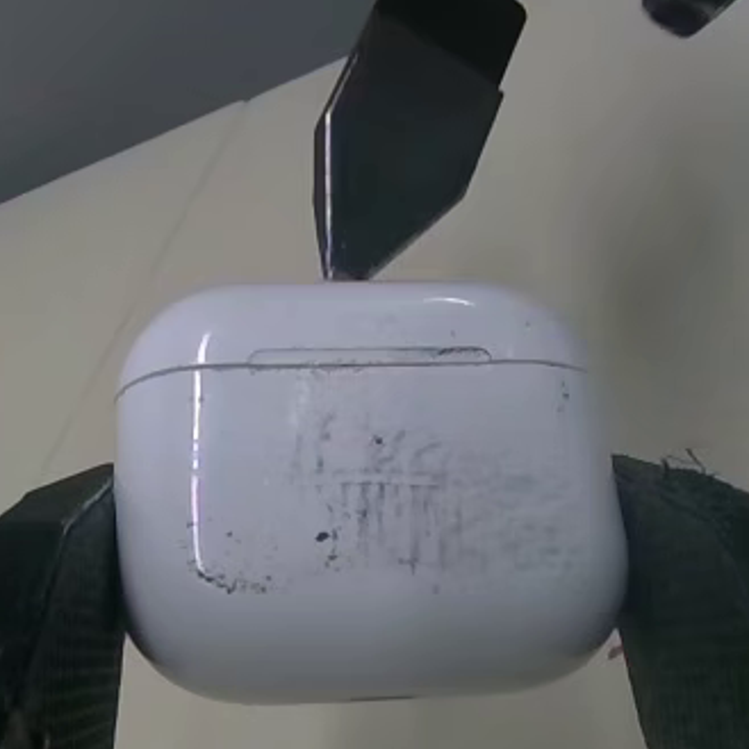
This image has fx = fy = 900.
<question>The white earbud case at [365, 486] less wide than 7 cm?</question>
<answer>yes</answer>
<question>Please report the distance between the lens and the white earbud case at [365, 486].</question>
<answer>84 mm</answer>
